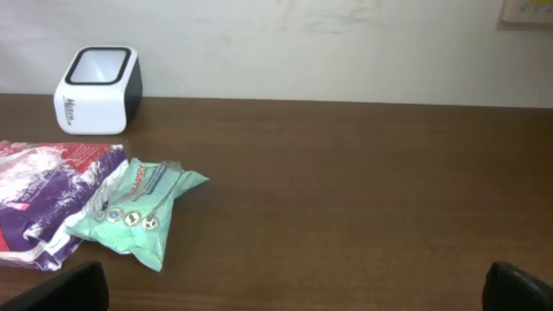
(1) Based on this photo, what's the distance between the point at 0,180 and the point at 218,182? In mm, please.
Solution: Roughly 195 millimeters.
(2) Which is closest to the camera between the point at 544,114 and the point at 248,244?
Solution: The point at 248,244.
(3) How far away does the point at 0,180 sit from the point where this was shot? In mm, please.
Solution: Roughly 322 millimeters.
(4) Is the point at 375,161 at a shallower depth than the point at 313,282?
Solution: No.
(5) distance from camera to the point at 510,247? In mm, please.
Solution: Roughly 340 millimeters.
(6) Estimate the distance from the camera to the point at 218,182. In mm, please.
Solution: Roughly 421 millimeters.
